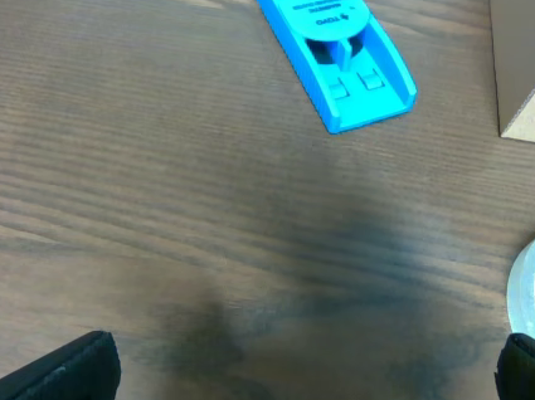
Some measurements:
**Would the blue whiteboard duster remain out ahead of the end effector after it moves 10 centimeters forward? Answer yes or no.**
Yes.

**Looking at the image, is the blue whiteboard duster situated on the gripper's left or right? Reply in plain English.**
Relative to the end effector, the blue whiteboard duster falls on the right.

